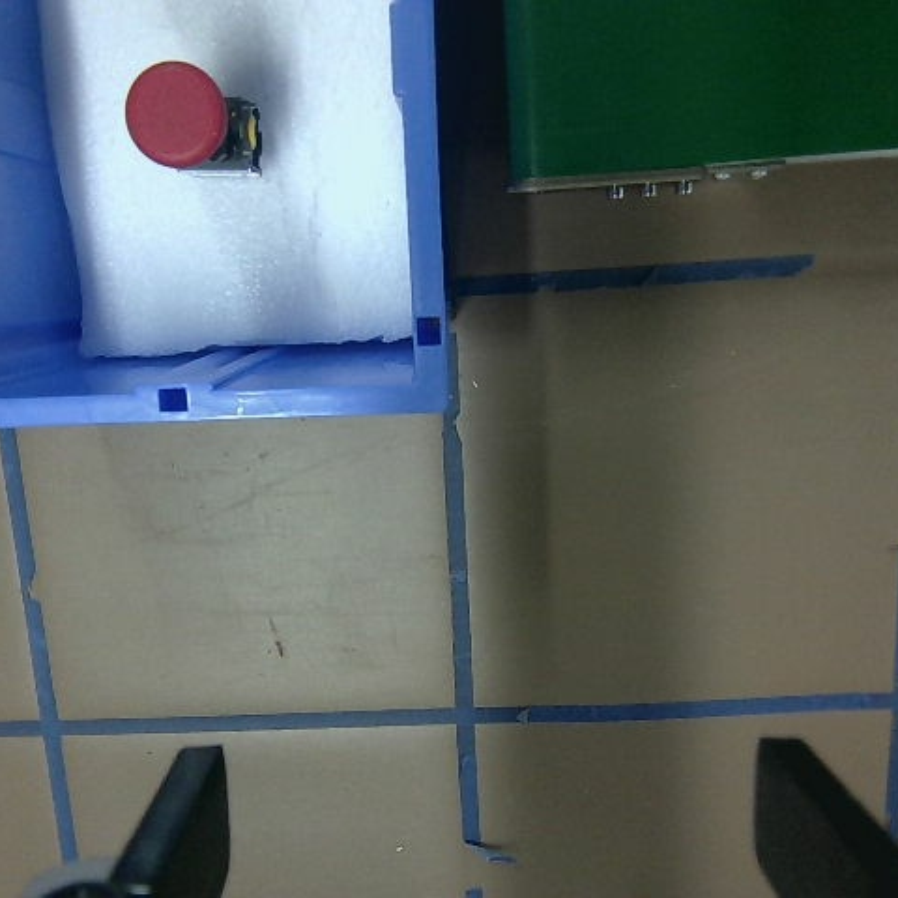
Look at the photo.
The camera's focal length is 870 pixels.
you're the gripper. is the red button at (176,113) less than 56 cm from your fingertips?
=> Yes
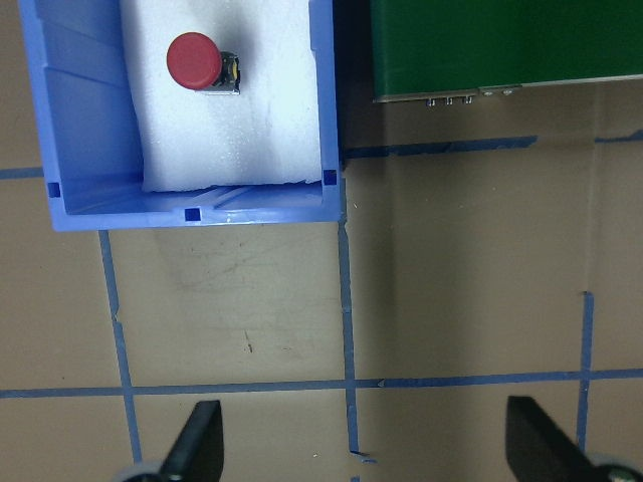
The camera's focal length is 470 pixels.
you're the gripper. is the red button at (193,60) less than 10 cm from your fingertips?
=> No
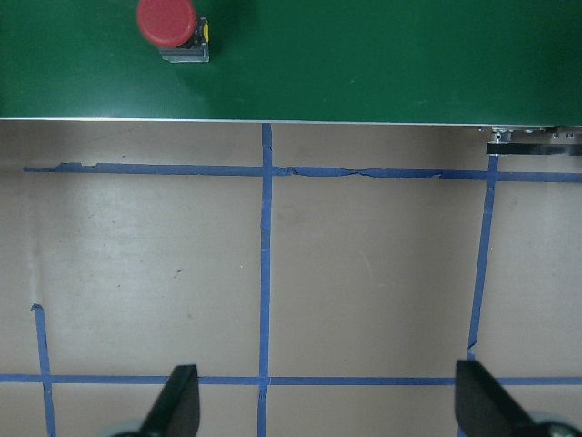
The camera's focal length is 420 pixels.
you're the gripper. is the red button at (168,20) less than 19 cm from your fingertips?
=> No
